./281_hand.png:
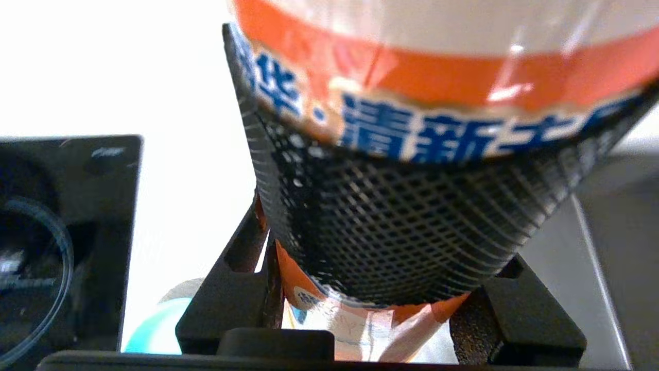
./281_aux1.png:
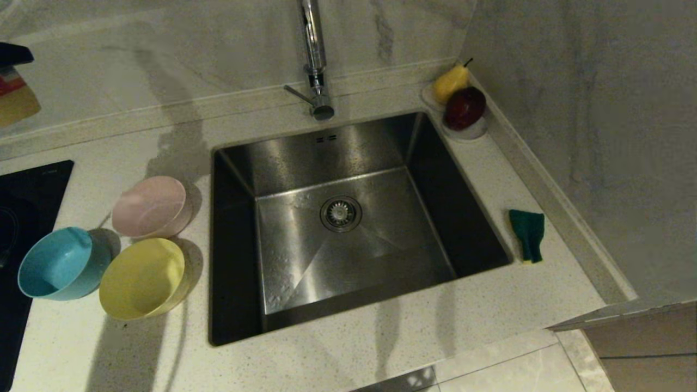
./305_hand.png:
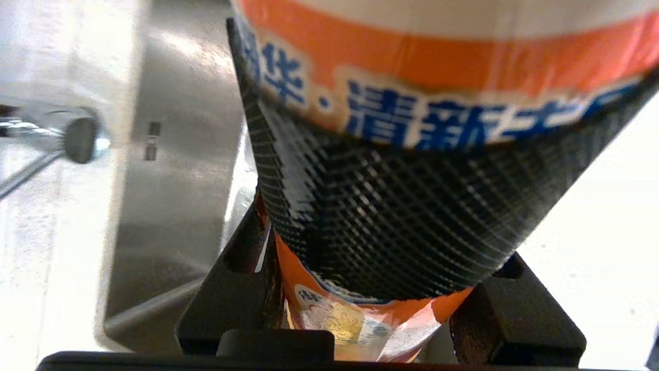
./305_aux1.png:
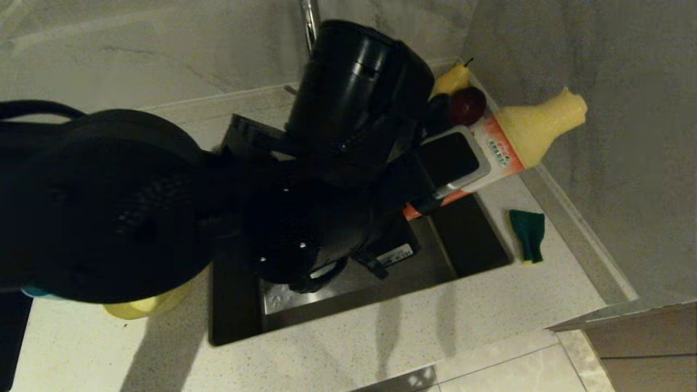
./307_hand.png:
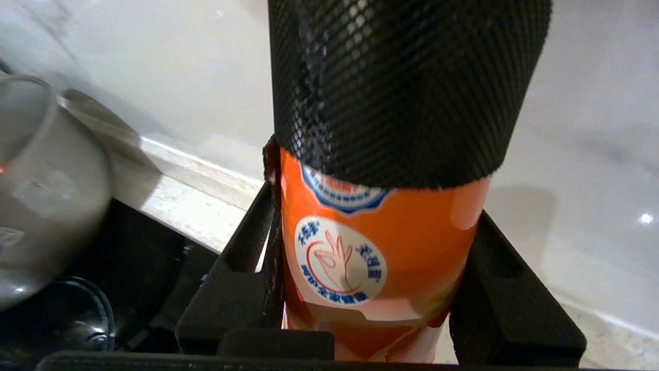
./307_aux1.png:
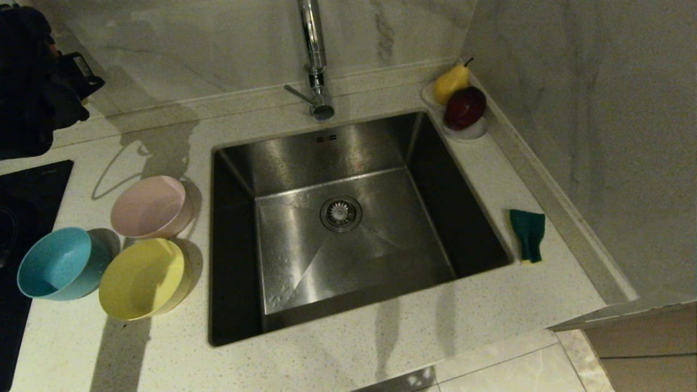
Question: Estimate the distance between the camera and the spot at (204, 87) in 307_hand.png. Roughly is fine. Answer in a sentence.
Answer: The spot at (204, 87) in 307_hand.png has a depth from the camera of 0.27m.

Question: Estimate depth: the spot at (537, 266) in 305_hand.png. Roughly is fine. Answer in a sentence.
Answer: In camera coordinates, the spot at (537, 266) in 305_hand.png has a depth of 0.26m.

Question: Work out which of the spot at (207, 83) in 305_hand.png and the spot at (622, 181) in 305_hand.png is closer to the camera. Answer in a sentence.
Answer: The nearer to the camera, of the spot at (207, 83) in 305_hand.png and the spot at (622, 181) in 305_hand.png, is the spot at (622, 181) in 305_hand.png.

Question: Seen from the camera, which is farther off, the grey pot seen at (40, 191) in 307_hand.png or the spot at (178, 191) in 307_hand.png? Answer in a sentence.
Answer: Checking the grey pot seen at (40, 191) in 307_hand.png against the spot at (178, 191) in 307_hand.png, the farther from the camera turns out to be the spot at (178, 191) in 307_hand.png.

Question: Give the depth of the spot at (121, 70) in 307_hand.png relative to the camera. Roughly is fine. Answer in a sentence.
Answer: From where the picture was taken, the spot at (121, 70) in 307_hand.png is about 0.31m away.

